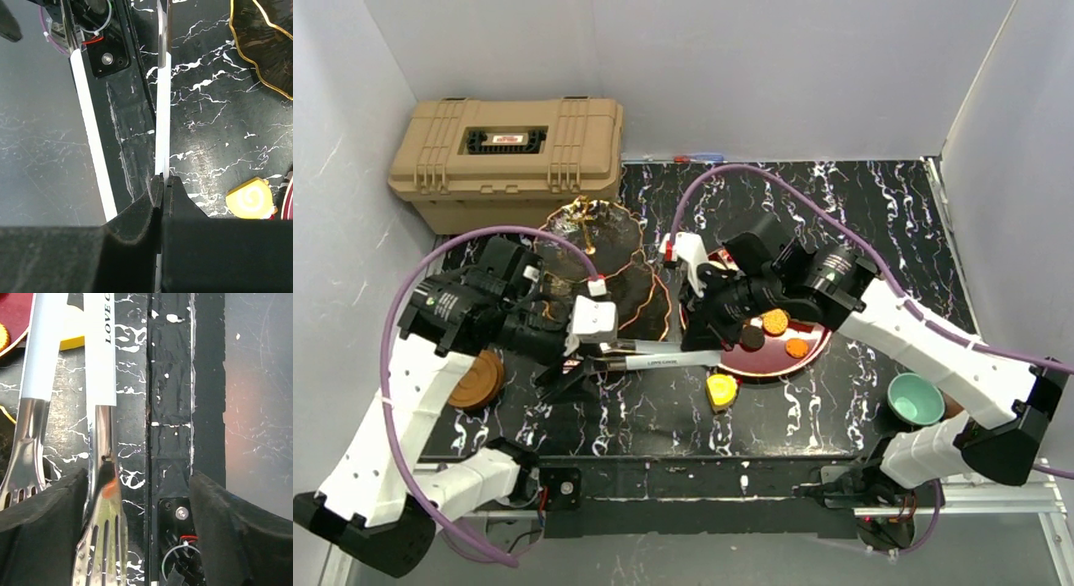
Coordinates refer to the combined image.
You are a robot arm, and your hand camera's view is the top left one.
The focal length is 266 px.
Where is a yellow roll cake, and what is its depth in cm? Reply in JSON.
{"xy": [252, 197], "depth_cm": 34.8}
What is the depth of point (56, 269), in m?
0.03
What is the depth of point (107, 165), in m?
0.45
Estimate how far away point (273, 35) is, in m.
0.36
